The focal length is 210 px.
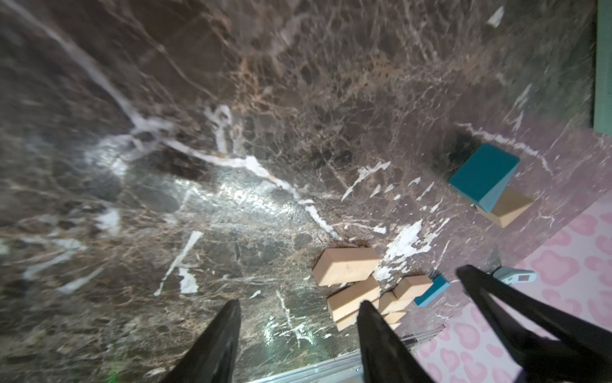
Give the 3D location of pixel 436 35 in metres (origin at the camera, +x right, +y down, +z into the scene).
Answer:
(0.070, -0.075, 0.110)

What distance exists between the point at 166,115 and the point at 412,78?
0.125 m

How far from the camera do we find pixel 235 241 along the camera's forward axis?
0.447 feet

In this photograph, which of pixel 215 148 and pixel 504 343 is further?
pixel 504 343

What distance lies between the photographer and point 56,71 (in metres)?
0.067

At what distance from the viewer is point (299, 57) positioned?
0.091 meters

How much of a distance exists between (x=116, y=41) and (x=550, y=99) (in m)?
0.302

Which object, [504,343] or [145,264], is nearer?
[145,264]

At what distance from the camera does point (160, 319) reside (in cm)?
15.1

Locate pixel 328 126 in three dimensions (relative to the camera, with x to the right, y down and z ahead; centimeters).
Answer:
(1.6, -3.3, 11.6)

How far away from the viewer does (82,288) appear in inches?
4.45

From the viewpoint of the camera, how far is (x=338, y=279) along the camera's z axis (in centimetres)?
18.8

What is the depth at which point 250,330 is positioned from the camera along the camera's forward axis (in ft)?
0.689

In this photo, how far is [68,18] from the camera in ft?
0.204

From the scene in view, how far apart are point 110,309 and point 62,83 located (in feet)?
0.398

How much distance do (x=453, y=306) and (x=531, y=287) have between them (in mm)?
271

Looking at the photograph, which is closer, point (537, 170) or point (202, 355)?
point (202, 355)

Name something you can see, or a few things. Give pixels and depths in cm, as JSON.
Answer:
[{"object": "tan triangle", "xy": [508, 208], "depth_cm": 22.3}, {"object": "teal triangle", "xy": [483, 172], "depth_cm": 17.6}]
